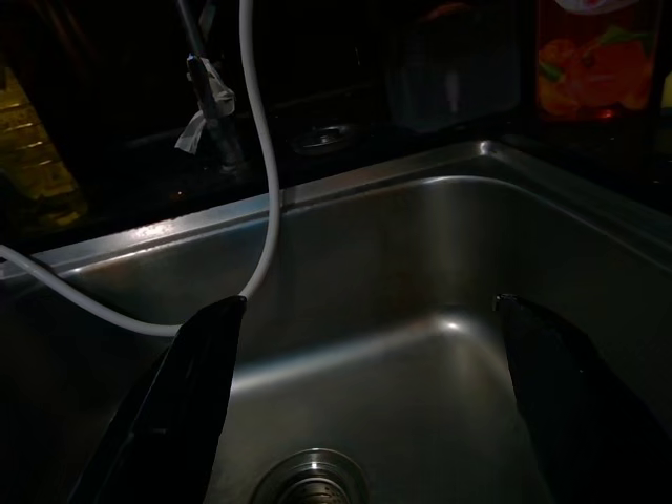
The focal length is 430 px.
Question: dist the surface at 538,168 to the surface at 552,49?
a. 2.6 cm
b. 6.6 cm
c. 10.4 cm
d. 4.2 cm
Answer: c

Question: From the surface at 210,63, how far is the surface at 375,163?
a. 6.2 cm
b. 19.3 cm
c. 33.9 cm
d. 11.0 cm
Answer: b

Question: Please estimate how far the surface at 465,289 lies from the surface at 532,424.
a. 39.5 cm
b. 18.9 cm
c. 4.3 cm
d. 9.0 cm
Answer: a

